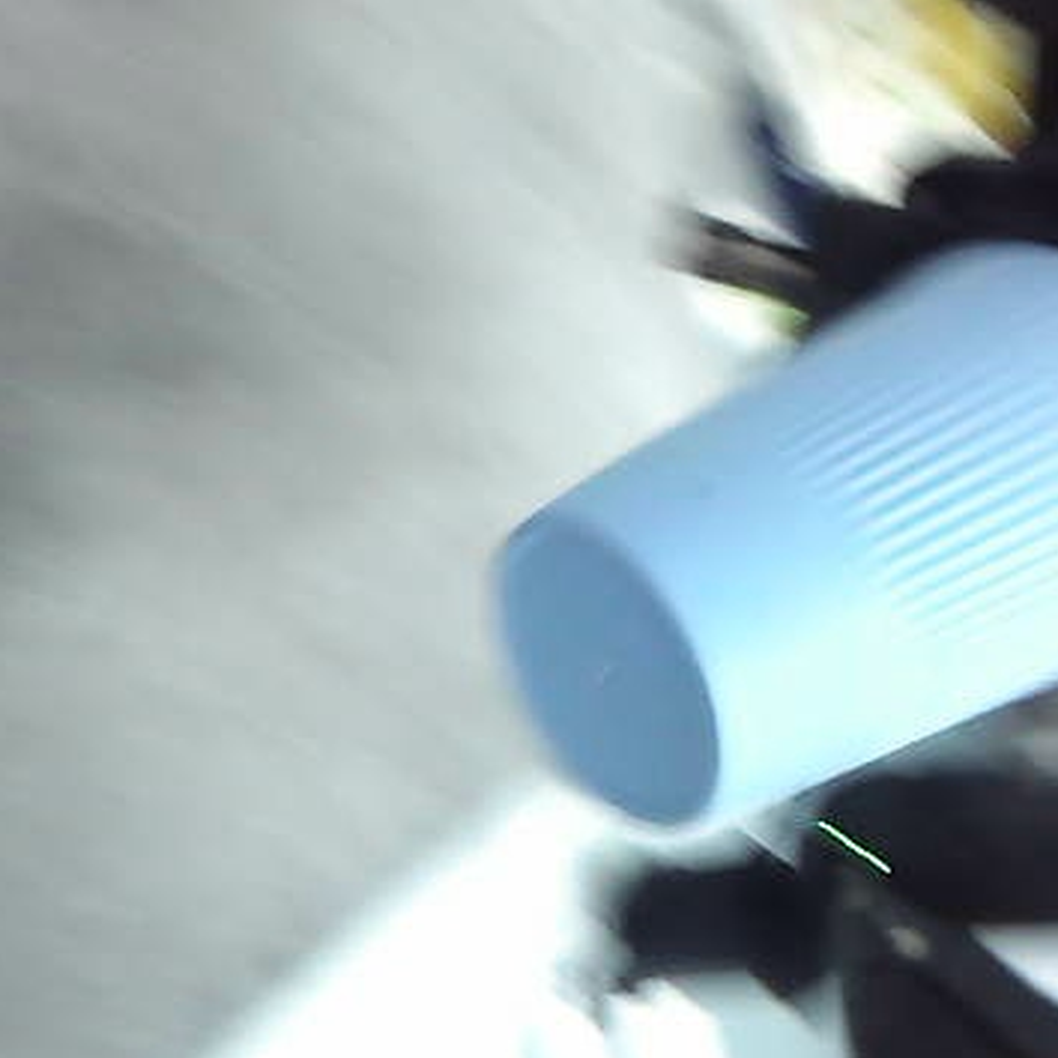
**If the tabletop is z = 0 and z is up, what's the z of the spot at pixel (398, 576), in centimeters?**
It's 0.0 centimetres up.

